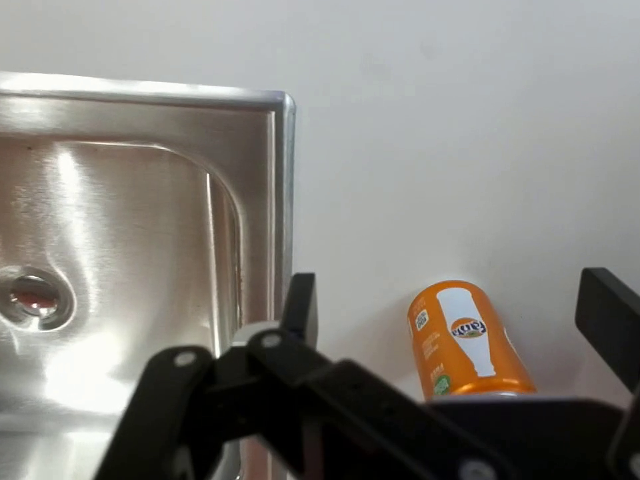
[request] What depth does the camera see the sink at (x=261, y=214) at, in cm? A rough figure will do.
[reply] The sink at (x=261, y=214) sits about 30 centimeters away.
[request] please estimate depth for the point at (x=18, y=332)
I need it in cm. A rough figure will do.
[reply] The point at (x=18, y=332) sits about 46 centimeters away.
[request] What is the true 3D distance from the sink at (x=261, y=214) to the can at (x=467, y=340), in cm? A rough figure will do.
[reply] The distance is about 14 centimeters.
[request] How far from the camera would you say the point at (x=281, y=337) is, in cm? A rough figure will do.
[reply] I'd estimate 11 centimeters.
